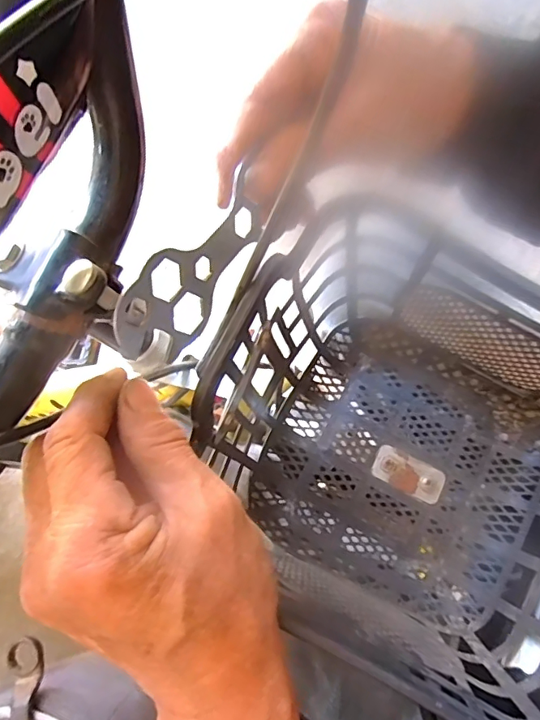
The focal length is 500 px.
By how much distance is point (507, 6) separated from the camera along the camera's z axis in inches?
46.20

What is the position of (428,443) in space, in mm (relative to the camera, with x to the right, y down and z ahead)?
(109, 58, 344)

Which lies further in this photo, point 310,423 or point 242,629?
point 310,423

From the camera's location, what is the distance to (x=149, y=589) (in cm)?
15.3

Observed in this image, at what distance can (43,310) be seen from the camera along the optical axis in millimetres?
176

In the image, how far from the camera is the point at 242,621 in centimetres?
16.7

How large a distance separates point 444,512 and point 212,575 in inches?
8.63

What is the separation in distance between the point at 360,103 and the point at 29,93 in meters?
0.136

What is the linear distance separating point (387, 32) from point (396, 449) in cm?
24.2

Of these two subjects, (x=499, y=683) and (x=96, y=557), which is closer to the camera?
(x=96, y=557)

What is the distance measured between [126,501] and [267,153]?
148 millimetres

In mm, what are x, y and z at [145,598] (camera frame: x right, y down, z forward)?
(-38, 73, 153)

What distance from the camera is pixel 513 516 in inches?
12.62

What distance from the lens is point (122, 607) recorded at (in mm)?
150

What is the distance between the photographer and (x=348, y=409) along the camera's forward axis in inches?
13.65

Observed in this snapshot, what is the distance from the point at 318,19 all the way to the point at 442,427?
0.837 ft

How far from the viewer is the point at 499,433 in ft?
1.121

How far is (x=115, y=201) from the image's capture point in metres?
0.192

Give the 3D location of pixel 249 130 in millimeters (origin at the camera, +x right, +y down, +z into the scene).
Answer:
(-9, -95, 208)

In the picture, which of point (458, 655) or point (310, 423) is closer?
point (458, 655)

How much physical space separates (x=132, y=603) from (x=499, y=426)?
0.277m

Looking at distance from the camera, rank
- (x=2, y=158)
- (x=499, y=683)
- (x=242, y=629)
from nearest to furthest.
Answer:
(x=2, y=158) → (x=242, y=629) → (x=499, y=683)

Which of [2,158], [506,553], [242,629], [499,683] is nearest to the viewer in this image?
[2,158]
